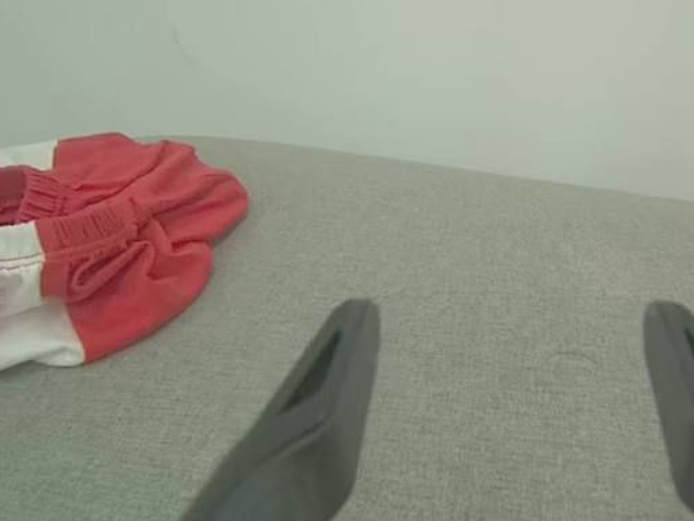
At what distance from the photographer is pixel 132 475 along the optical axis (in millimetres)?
243

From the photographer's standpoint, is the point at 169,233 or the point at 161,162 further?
the point at 161,162

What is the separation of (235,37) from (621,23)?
0.370 metres

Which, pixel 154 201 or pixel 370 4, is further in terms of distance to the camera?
pixel 370 4

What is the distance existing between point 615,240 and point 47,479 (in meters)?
0.309

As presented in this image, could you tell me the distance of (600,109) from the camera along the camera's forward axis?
0.623 meters

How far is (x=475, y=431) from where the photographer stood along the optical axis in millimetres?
246

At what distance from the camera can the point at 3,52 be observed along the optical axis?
75.0 centimetres

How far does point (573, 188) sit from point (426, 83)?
0.241 metres

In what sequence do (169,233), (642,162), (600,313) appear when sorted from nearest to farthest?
1. (600,313)
2. (169,233)
3. (642,162)

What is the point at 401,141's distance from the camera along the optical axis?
687 mm

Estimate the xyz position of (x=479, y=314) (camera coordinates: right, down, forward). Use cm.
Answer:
(6.3, 2.5, 30.7)

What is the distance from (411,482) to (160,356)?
0.123 metres

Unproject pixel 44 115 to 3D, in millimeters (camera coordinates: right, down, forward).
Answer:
(-309, -151, 769)

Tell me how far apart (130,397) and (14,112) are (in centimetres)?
60.2

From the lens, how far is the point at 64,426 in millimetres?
265

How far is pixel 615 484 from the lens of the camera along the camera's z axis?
22.1cm

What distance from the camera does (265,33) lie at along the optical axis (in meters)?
0.675

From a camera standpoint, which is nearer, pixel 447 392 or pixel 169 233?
pixel 447 392

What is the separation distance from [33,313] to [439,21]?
470 millimetres

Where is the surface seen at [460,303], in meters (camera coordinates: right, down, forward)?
(0.055, 0.021, 0.316)

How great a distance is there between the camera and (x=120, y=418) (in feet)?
0.873

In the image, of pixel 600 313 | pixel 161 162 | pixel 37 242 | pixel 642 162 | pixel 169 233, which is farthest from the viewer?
pixel 642 162
